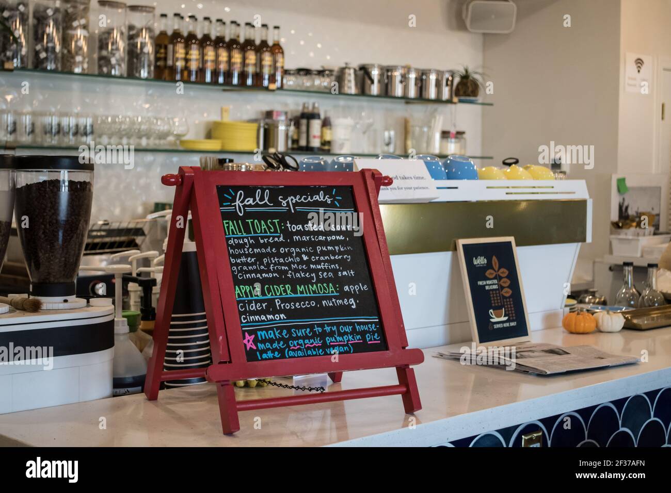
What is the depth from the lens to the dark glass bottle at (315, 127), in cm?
505.1
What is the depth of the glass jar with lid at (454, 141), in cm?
575.0
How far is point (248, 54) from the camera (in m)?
4.68
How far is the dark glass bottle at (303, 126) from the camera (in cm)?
506.4
